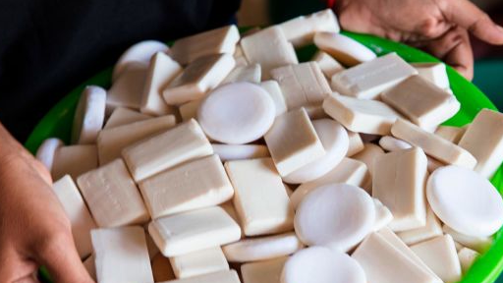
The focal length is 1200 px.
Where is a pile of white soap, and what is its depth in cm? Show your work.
Pixel: (277, 184)
Edges: (53, 176), (497, 192)
Apparent span = √((497 - 53)² + (192 - 176)²) = 444 px
Physical span ≈ 38.8 cm
Distance from the camera = focal length × physical span / apparent span = 1200 × 38.8 / 444 = 104.9 cm
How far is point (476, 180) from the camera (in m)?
1.06
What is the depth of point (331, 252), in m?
1.00
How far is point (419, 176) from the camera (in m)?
1.05
